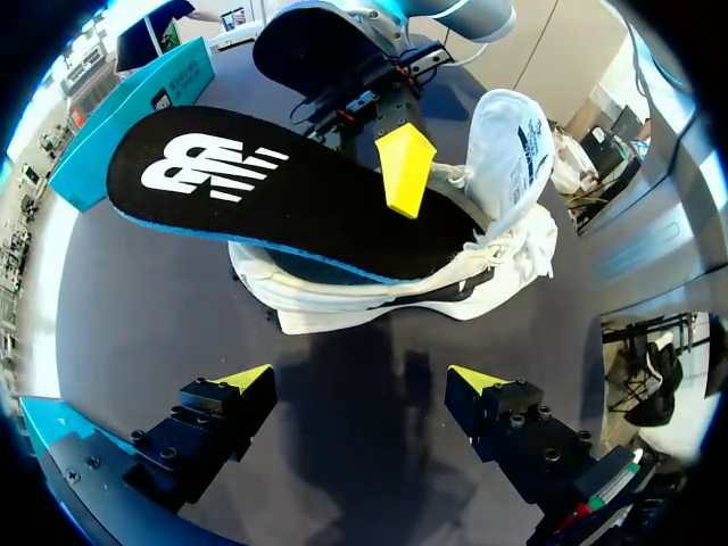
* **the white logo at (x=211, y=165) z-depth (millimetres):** 67
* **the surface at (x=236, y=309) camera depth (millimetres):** 200
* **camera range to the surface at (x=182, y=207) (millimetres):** 61
